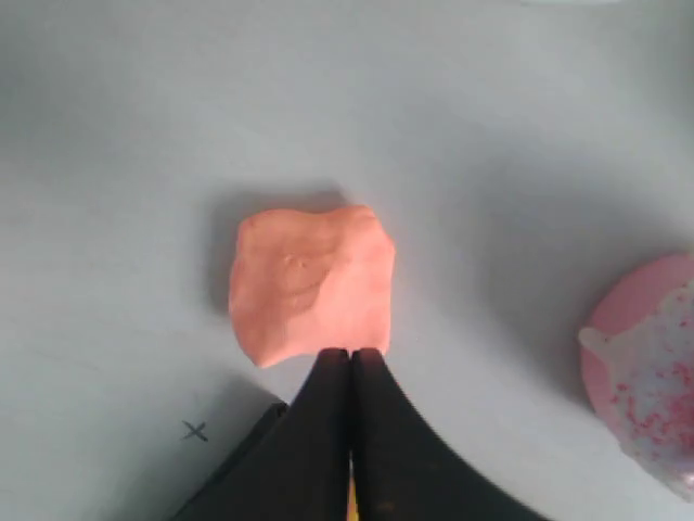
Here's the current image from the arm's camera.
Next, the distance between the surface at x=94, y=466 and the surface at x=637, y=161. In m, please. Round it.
approximately 0.20 m
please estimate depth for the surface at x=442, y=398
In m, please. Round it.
approximately 0.18 m
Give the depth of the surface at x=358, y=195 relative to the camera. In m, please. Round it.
approximately 0.17 m
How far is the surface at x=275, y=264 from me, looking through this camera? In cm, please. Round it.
approximately 16 cm
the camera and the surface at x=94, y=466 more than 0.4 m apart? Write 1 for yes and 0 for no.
0
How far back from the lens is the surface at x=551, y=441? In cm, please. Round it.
approximately 18 cm
